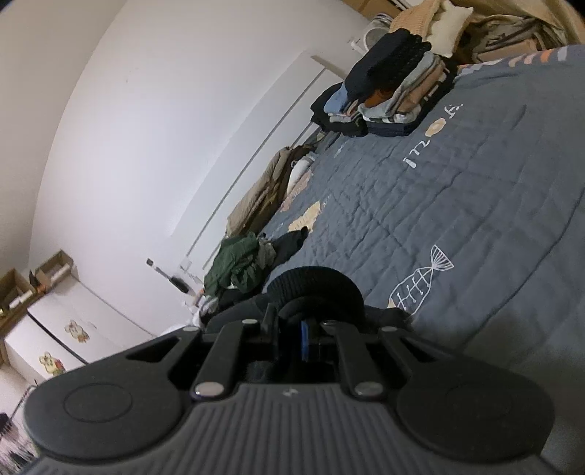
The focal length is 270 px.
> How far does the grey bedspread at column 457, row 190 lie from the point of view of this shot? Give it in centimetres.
Close to 31.2 centimetres.
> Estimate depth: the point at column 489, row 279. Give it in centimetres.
20.1 centimetres or so.
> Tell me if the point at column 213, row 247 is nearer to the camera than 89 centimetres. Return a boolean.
False
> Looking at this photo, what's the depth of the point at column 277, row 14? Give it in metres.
It's 1.344 metres away.
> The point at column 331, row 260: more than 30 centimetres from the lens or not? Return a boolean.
True
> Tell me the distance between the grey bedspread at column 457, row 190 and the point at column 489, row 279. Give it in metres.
About 0.158 metres apart.
